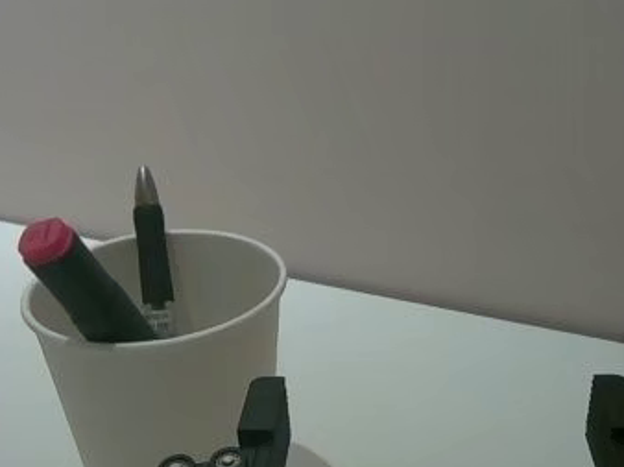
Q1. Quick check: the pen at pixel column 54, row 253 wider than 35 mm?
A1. no

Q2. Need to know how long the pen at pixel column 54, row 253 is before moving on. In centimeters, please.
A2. around 5 cm

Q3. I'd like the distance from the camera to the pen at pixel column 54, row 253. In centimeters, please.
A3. around 19 cm

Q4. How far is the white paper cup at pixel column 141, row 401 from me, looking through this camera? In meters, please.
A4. around 0.22 m

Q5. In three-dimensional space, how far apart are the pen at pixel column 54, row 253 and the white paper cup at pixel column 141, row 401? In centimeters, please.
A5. around 6 cm

